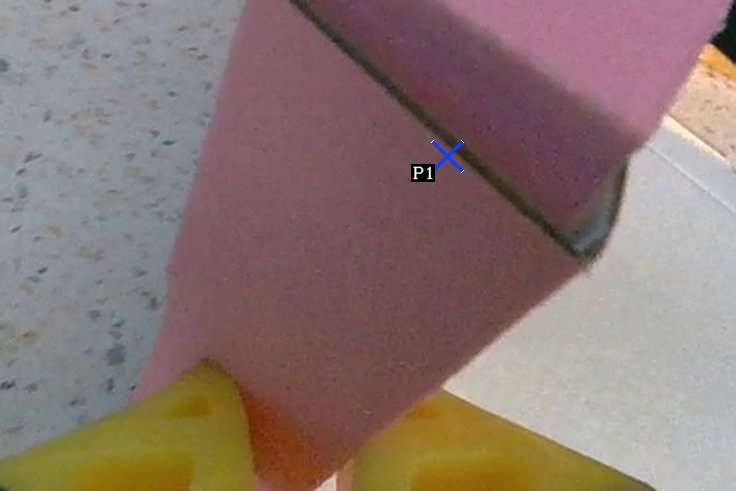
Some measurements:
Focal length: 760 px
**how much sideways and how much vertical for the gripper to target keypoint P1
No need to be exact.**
About 10 mm to the right and 47 mm up.

